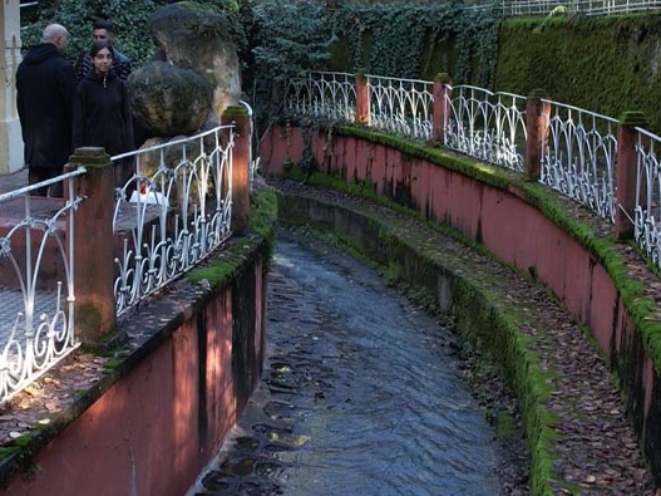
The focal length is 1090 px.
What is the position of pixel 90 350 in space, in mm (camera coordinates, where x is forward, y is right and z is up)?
(5803, -1293, -557)

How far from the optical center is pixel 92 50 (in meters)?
8.38

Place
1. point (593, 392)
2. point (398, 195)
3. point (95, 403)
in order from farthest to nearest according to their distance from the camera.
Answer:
point (398, 195) > point (593, 392) > point (95, 403)

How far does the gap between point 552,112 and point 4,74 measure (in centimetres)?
632

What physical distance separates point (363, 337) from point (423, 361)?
0.92 metres

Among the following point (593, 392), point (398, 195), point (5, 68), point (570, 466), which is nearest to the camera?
point (570, 466)

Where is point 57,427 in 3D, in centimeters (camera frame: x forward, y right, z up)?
(486, -124, -81)

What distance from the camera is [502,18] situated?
19.5 meters

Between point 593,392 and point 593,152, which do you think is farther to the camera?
point 593,152

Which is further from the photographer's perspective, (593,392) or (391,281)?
(391,281)

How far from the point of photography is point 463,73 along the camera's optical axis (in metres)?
20.1

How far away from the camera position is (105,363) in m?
5.67

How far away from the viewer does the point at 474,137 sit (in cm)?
1411

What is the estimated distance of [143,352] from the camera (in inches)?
239

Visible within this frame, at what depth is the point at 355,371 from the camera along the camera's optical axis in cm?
1031

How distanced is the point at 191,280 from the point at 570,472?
2774 millimetres

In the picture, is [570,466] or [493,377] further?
[493,377]

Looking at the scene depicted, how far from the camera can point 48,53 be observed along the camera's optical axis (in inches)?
318

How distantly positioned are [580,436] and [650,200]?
6.93 feet

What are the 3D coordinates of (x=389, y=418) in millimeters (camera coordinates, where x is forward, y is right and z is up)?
(9094, 465, -1389)

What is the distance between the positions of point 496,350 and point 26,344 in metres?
5.70

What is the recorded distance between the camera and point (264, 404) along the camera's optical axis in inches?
366

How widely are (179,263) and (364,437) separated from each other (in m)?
2.14
